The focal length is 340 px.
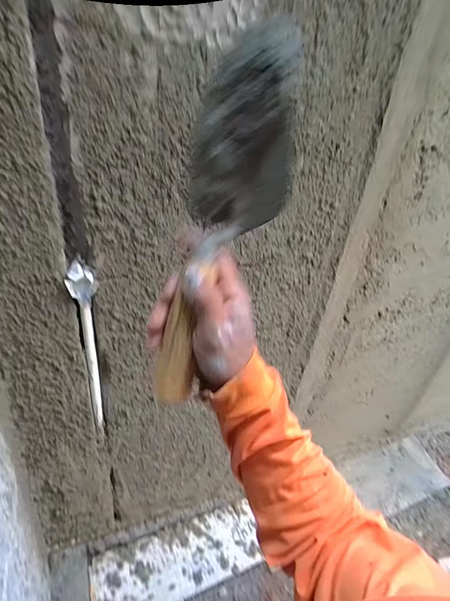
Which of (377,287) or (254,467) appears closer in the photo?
(254,467)

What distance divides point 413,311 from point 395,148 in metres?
0.634

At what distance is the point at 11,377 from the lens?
73.9 cm

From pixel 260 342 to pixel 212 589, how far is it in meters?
0.911

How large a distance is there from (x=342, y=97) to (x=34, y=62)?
56.4cm

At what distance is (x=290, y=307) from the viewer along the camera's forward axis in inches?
38.18

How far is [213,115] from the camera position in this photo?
273 mm

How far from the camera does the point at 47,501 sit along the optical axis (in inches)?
38.64

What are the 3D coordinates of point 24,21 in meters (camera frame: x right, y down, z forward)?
(-0.273, -0.380, 0.470)

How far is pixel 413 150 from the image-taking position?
2.798 ft

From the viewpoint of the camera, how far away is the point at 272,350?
1.036 meters

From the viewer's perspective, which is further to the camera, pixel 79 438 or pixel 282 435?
pixel 79 438

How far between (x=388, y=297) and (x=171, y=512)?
3.621ft

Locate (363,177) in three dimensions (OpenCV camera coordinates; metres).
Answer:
(0.330, -0.294, 0.824)

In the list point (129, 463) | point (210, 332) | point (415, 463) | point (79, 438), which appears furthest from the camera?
point (415, 463)

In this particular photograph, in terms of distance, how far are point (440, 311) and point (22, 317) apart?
1387 mm

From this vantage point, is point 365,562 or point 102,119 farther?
point 102,119

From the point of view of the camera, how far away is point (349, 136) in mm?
756

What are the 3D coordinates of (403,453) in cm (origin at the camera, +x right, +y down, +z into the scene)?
(93.3, 79.8, 179.4)

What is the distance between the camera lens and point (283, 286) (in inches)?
36.00

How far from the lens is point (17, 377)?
742mm

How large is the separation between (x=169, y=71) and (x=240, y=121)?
0.382 metres

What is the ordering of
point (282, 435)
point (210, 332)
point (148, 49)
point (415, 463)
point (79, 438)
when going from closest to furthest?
point (210, 332), point (282, 435), point (148, 49), point (79, 438), point (415, 463)
